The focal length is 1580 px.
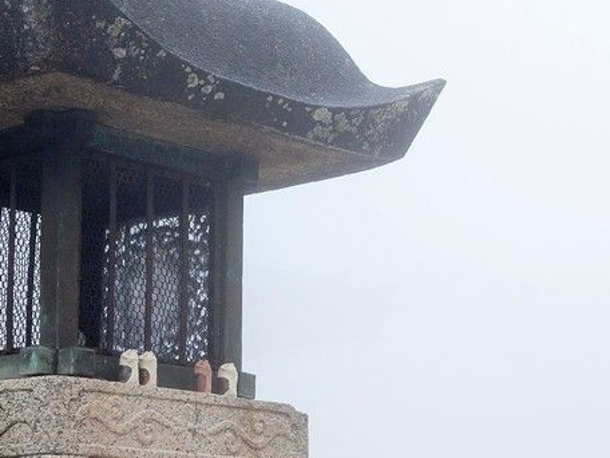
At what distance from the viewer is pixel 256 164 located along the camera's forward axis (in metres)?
3.80

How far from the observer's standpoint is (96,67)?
126 inches

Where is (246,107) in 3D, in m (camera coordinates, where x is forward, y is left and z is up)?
(3.45, 0.13, 0.26)

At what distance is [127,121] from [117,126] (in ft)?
0.10

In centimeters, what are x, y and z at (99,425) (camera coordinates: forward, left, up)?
(319, 41, -40)

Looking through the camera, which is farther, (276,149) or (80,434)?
(276,149)

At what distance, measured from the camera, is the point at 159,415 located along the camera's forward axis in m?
3.31

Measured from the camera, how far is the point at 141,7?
3392 mm

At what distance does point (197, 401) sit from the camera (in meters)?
3.39

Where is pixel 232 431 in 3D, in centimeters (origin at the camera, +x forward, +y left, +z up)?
(344, 16, -44)

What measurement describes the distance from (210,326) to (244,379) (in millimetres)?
150

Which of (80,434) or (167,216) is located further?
(167,216)

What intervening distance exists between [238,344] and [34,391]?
0.74m

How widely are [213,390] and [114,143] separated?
60cm

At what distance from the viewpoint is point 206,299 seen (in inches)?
147

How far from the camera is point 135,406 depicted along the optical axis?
3268 mm

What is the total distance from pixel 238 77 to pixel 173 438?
79 centimetres

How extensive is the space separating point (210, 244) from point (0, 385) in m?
0.73

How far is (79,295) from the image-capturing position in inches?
137

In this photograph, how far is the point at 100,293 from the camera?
368 cm
